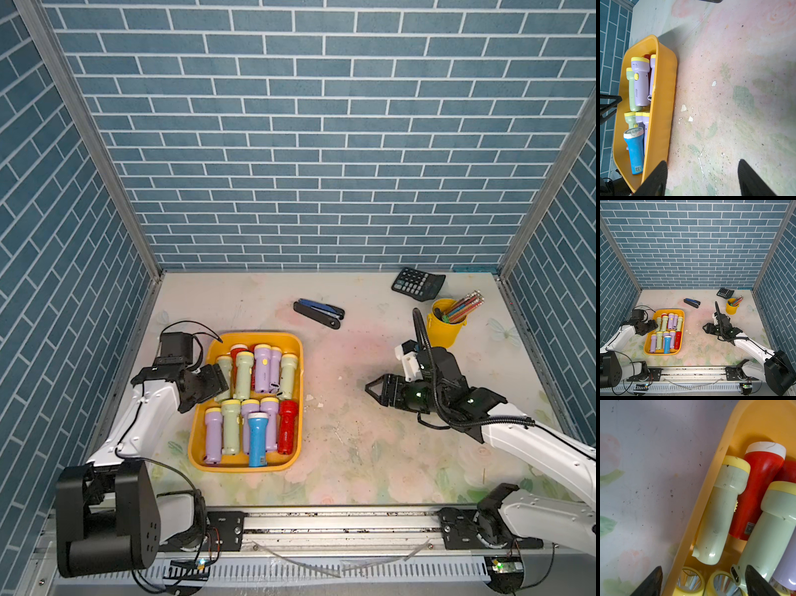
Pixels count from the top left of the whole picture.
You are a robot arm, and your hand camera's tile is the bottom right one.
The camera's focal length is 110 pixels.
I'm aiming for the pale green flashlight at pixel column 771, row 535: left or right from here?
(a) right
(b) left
(a) right
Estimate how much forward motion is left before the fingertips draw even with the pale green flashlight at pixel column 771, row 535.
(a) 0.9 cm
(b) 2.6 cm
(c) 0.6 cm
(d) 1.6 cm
(b) 2.6 cm
